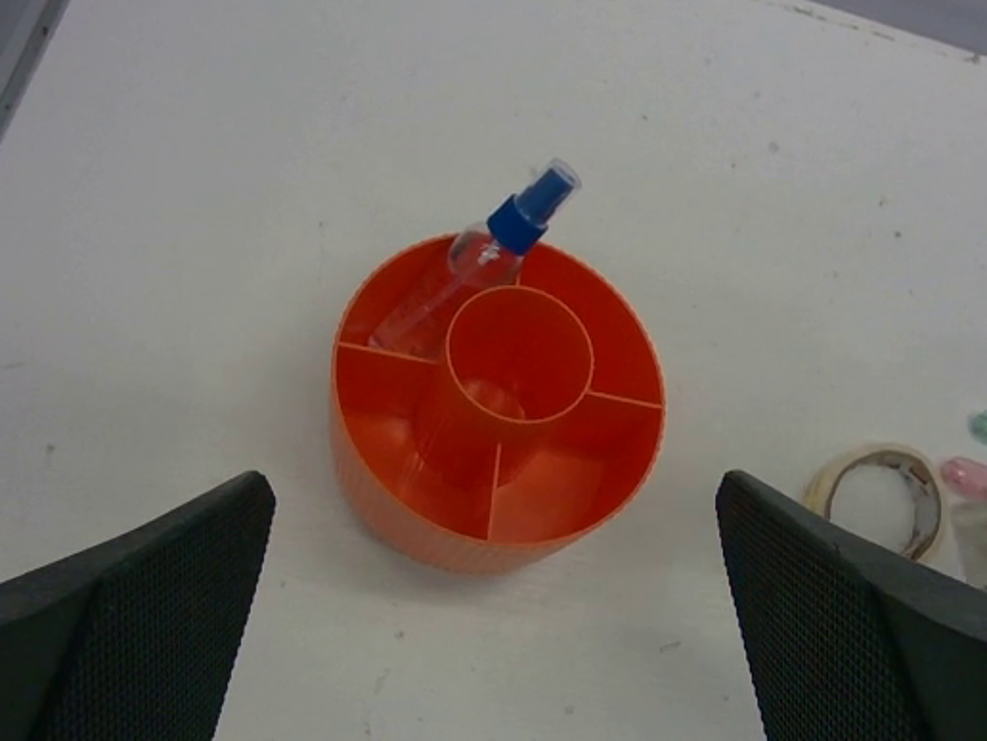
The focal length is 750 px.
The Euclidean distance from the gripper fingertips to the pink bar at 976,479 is 43 cm.
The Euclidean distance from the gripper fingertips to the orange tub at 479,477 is 19 cm.
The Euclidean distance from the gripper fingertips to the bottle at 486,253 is 20 cm.
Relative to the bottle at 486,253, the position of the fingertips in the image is lower.
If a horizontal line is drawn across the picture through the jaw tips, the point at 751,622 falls below it.
